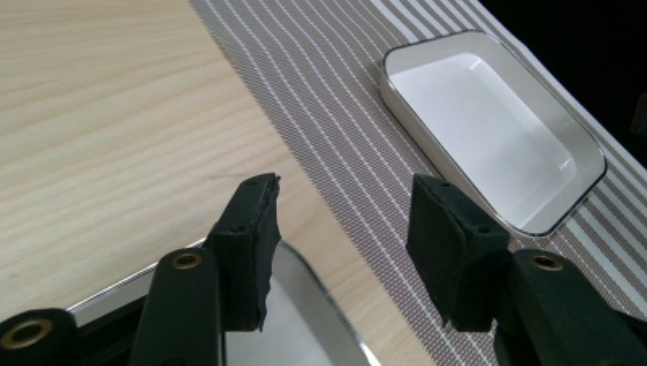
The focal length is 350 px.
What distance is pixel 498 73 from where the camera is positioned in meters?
0.313

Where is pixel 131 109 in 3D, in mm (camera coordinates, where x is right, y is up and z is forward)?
(-95, 37, 172)

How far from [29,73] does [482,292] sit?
8.14 inches

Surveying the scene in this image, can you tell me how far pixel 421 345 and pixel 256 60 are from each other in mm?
183

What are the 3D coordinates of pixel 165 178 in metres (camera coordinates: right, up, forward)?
(-0.073, 0.002, 0.161)

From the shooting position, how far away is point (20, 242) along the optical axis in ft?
0.421

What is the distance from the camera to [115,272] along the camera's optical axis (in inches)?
5.31

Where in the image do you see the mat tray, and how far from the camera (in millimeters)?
[492, 128], 271 millimeters

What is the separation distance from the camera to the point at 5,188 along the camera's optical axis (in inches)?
5.33

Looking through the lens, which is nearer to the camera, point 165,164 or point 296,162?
point 165,164

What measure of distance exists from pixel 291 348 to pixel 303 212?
2.50 inches

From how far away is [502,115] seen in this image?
0.283 m

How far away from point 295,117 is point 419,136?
0.268 feet

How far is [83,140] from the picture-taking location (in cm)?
15.5

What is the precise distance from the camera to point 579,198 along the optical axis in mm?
256

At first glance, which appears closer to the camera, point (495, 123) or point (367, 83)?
point (367, 83)

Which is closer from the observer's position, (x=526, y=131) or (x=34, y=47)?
(x=34, y=47)

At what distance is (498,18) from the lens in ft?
1.218
